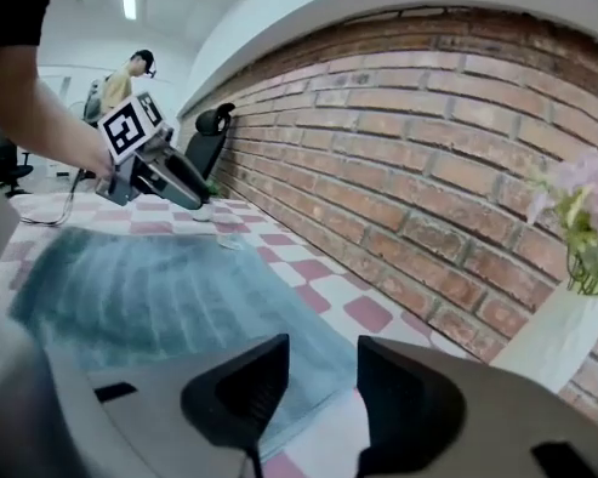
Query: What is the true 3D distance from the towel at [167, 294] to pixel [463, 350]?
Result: around 45.8 cm
